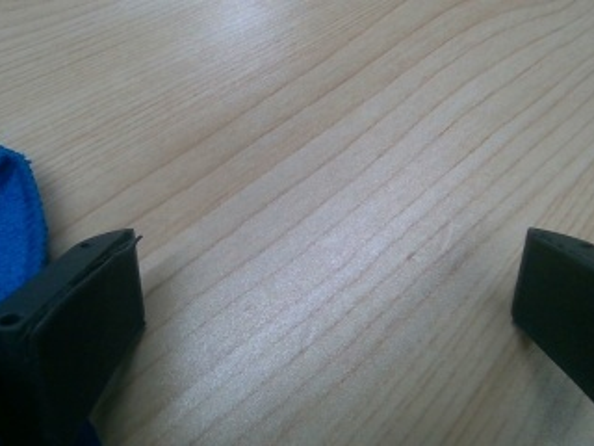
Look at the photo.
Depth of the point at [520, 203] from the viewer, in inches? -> 5 in.
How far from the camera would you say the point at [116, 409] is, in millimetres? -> 88 mm.
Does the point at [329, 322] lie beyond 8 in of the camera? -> No.
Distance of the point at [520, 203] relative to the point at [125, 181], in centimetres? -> 11 cm.
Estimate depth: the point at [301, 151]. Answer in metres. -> 0.12 m.
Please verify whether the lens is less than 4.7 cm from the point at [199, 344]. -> No.
